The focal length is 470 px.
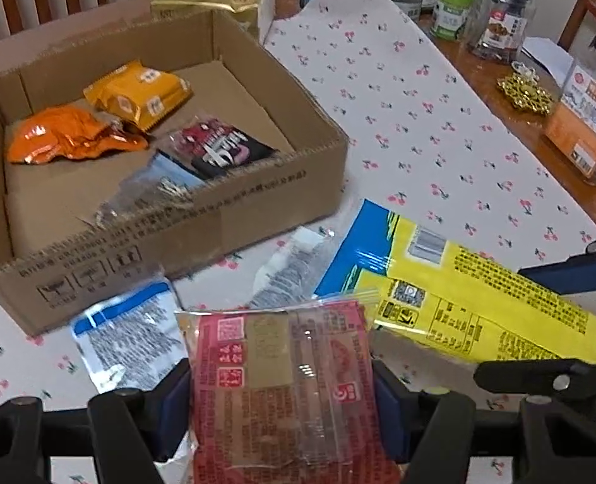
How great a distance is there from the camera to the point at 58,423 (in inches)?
3.36

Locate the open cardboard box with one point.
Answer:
(163, 238)

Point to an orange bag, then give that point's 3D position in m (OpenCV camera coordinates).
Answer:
[68, 141], at (-0.193, -0.087, 0.358)

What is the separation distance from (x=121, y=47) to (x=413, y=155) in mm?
300

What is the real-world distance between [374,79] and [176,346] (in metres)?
0.358

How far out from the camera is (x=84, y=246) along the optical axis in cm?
24.6

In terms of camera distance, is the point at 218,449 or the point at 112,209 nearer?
the point at 218,449

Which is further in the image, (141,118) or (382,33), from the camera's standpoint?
(382,33)

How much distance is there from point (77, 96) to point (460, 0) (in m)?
0.471

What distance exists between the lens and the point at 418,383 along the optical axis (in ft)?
0.942

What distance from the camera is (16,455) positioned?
0.067 meters

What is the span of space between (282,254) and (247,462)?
226 millimetres

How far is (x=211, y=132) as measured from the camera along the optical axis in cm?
36.2

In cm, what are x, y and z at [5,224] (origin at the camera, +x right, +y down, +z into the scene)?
(-22.1, -1.5, 30.8)

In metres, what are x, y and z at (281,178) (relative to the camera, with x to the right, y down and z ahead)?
(-0.011, -0.040, 0.297)

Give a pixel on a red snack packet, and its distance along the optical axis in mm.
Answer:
[283, 390], 132 mm

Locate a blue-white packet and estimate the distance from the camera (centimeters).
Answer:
(125, 339), 28.1 centimeters

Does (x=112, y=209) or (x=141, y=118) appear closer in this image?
(x=112, y=209)

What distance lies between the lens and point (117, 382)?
267mm

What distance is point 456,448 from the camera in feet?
0.245

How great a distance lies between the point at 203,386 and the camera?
13.2cm

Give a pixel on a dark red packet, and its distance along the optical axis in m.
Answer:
(220, 150), 0.352 m

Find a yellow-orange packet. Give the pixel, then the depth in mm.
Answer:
[137,96], 382 mm
